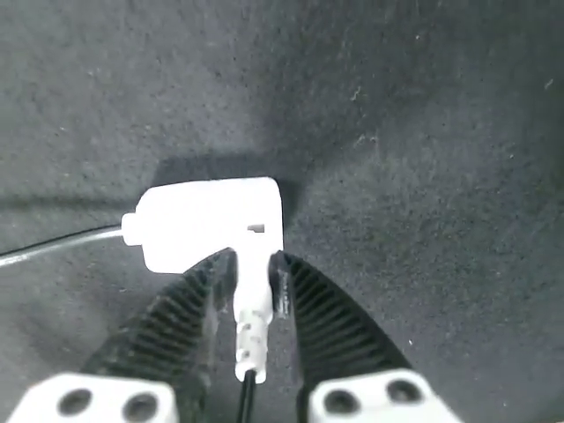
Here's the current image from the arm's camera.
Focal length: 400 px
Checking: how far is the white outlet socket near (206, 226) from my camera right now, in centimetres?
15.1 centimetres

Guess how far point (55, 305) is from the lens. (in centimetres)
20.6 centimetres

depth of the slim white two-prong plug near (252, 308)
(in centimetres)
12.4 centimetres

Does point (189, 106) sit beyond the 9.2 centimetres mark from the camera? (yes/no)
yes

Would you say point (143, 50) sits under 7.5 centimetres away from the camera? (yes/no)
no

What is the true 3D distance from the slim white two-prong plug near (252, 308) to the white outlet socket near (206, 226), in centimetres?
4.1 centimetres

